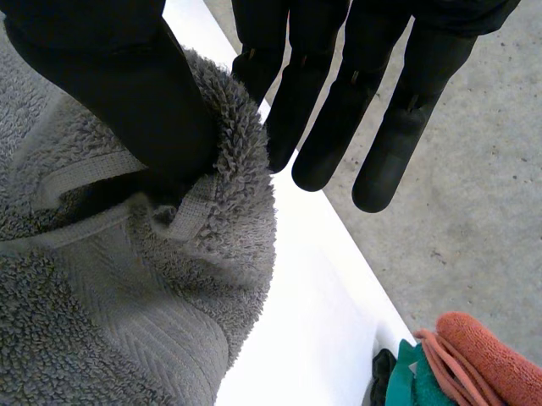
**Question:** What's the range from the camera to the point at x=533, y=205?
A) 110.8 centimetres B) 73.5 centimetres C) 166.9 centimetres D) 48.8 centimetres
**Answer:** D) 48.8 centimetres

**Question:** How far does the camera sit from the point at x=340, y=263?
A) 24.5 centimetres B) 91.2 centimetres C) 47.3 centimetres
**Answer:** C) 47.3 centimetres

**Question:** For the log: distance between the point at x=287, y=370 and the point at x=384, y=336?
A) 25.8 centimetres B) 12.1 centimetres C) 55.0 centimetres D) 117.0 centimetres
**Answer:** A) 25.8 centimetres

**Question:** Please report the distance between the lens and the point at x=297, y=381.
A) 37.5 centimetres B) 25.2 centimetres C) 11.5 centimetres D) 17.0 centimetres
**Answer:** B) 25.2 centimetres

**Question:** So how far away from us is the point at x=463, y=275 in this picture?
A) 53.7 centimetres B) 33.1 centimetres C) 20.4 centimetres
**Answer:** A) 53.7 centimetres

**Question:** At what distance from the camera does the point at x=476, y=193 appear?
A) 25.0 centimetres B) 51.5 centimetres C) 106.1 centimetres
**Answer:** B) 51.5 centimetres

